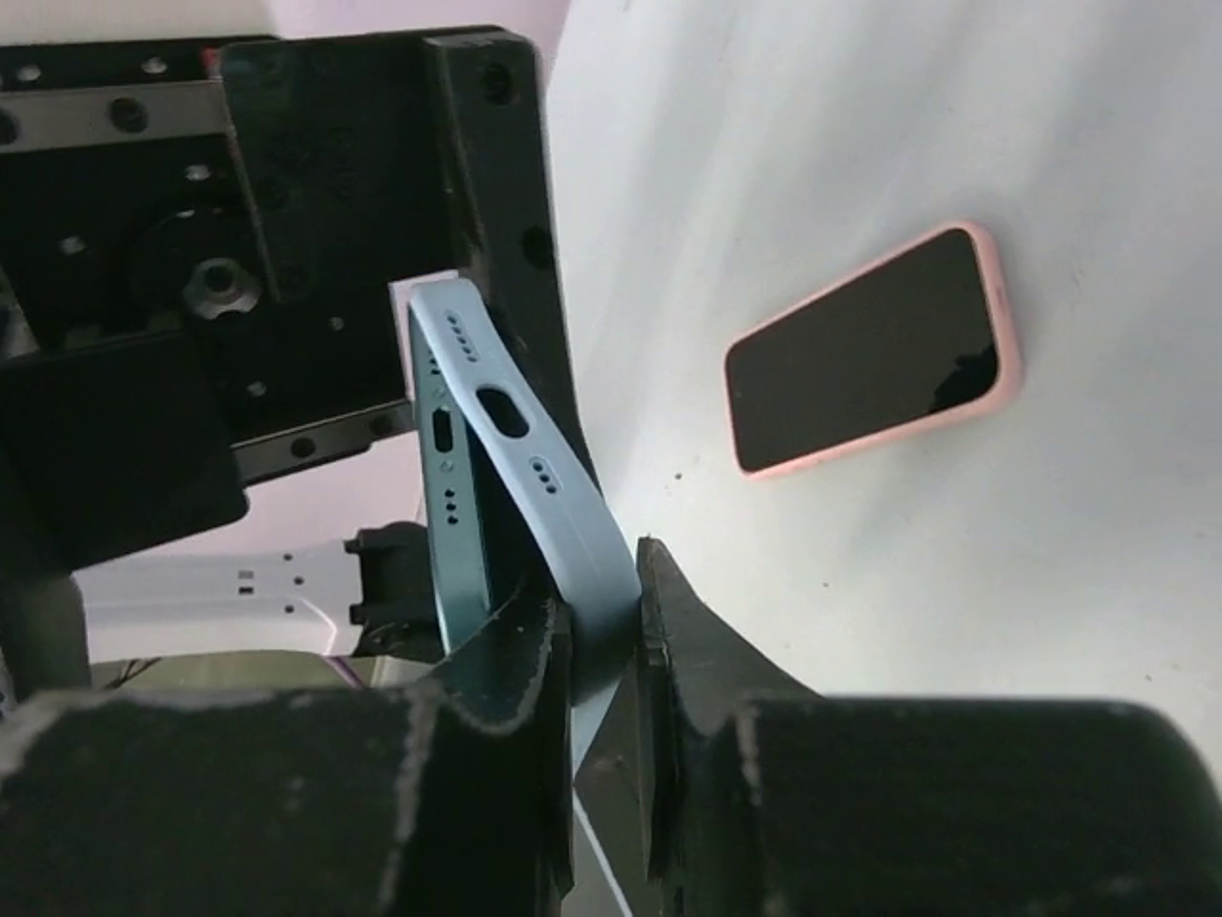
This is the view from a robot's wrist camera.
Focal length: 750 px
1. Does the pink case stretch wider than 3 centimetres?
Yes
